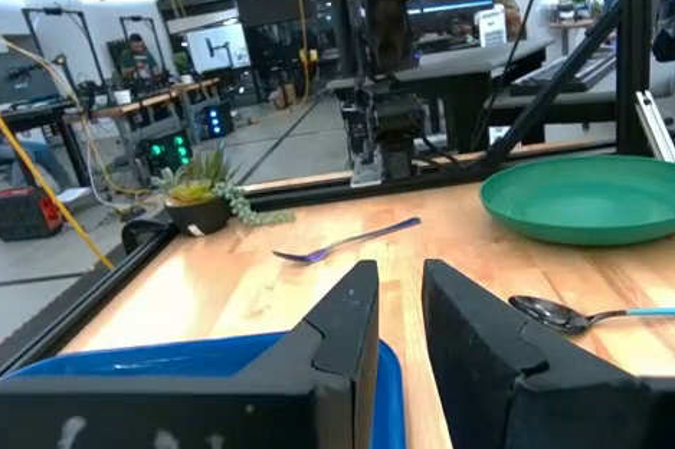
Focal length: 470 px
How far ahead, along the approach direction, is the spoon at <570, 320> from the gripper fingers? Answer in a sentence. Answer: The forward distance from the fingertips along the gripper's axis to the spoon at <570, 320> is 22.2 centimetres.
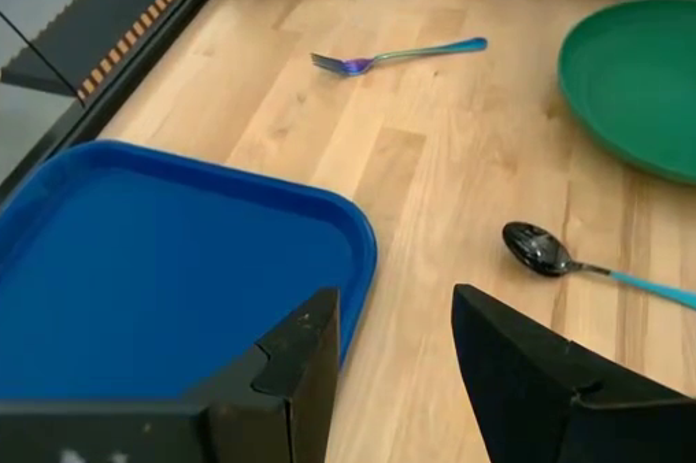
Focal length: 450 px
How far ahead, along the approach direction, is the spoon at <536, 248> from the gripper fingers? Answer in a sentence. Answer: The forward distance from the fingertips along the gripper's axis to the spoon at <536, 248> is 24.1 centimetres.
